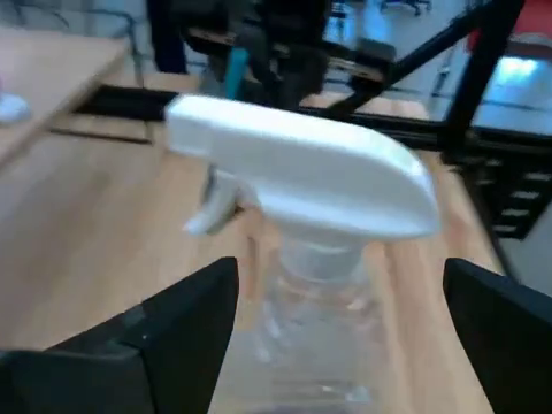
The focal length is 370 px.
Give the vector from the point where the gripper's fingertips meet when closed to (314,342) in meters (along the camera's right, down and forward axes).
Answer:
(0.017, 0.111, 0.250)

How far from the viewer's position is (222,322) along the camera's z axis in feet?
0.30

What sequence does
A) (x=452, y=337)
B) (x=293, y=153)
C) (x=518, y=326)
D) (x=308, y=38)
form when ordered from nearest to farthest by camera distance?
(x=518, y=326), (x=293, y=153), (x=308, y=38), (x=452, y=337)

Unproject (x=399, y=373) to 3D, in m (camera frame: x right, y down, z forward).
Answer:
(0.116, 0.156, 0.337)

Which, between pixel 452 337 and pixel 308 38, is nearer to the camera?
pixel 308 38

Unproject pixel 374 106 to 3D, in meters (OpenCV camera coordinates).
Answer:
(0.195, -0.198, 0.721)

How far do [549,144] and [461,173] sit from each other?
206 mm

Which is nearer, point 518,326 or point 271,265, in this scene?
point 518,326

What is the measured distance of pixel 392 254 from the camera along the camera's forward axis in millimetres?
444

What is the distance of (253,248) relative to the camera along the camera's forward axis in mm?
442

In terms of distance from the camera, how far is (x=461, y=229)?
1.577ft

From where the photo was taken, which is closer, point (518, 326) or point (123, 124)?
point (518, 326)

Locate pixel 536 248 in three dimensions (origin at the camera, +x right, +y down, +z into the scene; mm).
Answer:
(1102, 177, 1464)

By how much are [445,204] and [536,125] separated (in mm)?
2046

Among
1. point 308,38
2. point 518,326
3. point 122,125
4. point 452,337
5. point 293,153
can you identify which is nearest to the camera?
point 518,326

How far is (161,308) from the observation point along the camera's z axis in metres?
0.07

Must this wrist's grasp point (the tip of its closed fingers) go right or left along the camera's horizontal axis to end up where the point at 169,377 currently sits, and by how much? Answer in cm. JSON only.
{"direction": "left", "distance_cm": 3.9}

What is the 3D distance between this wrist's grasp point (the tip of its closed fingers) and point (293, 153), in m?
0.06

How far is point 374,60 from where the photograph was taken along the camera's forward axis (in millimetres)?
293

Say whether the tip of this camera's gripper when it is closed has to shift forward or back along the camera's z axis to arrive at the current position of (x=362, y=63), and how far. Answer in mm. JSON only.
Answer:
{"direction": "forward", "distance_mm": 194}

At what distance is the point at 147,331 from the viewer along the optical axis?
2.53 inches

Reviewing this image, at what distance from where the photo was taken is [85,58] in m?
0.45

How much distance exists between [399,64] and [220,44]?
0.34 m

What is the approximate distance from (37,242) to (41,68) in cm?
18.8

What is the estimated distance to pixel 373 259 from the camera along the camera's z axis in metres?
0.44

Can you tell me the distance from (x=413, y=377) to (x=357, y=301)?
9.2 cm

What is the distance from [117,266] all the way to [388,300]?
11.60 inches
